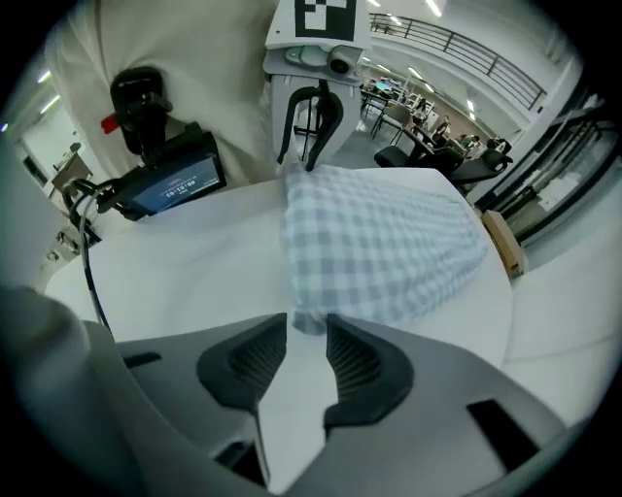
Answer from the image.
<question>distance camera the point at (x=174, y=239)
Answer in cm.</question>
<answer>13.0</answer>
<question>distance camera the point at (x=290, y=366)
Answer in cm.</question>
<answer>10.1</answer>
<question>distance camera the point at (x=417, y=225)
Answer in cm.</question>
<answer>21.9</answer>
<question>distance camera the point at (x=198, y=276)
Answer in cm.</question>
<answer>12.1</answer>
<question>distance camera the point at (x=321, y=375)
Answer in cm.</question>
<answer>9.8</answer>
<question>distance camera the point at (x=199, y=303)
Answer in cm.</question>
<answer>11.1</answer>
